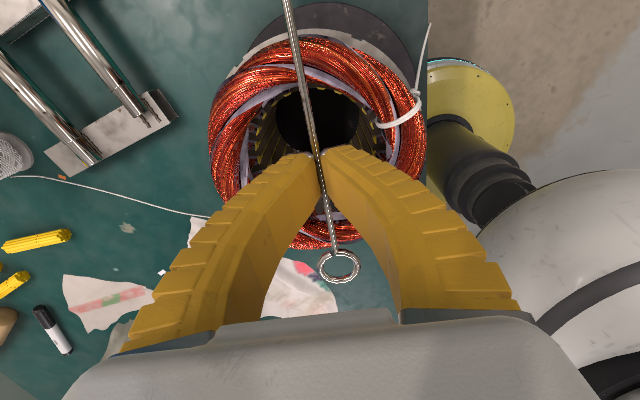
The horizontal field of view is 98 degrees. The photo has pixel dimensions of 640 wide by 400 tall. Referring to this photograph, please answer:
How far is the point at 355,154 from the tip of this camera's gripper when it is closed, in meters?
0.032

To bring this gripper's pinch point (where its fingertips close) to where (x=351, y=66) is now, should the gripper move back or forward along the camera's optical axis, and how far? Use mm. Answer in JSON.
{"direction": "back", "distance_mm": 18}

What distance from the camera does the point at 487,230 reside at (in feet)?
1.235

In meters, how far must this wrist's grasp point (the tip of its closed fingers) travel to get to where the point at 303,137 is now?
0.177

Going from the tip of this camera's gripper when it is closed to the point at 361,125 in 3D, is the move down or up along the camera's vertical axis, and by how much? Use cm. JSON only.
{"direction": "up", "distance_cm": 5.6}

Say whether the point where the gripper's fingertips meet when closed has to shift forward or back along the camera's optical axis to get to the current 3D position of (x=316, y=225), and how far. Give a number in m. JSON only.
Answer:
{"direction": "forward", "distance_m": 0.044}

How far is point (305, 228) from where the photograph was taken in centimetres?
20.9

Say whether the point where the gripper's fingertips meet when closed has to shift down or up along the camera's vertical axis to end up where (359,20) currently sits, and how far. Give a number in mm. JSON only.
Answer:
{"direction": "up", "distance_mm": 158}

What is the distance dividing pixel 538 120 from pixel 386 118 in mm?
1258

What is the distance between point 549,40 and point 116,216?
1.332 metres

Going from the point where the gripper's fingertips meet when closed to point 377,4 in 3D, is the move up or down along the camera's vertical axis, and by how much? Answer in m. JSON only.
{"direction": "up", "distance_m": 0.179}

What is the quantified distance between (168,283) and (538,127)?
139.9 centimetres

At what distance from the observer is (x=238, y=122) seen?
16.6cm

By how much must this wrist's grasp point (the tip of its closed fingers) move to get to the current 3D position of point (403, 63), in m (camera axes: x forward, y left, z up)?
(0.126, -0.086, 0.126)

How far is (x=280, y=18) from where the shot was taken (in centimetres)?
27.4

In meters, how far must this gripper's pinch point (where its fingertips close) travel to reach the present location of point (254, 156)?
0.071

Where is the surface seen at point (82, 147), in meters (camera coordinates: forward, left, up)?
(0.316, 0.267, 0.059)

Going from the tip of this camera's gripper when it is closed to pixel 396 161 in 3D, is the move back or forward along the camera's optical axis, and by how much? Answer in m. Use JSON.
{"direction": "forward", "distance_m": 0.021}

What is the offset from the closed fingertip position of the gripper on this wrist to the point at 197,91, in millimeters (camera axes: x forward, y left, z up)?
(156, 141, 108)

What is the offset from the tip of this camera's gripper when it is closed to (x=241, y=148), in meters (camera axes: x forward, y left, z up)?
(0.021, 0.053, 0.018)
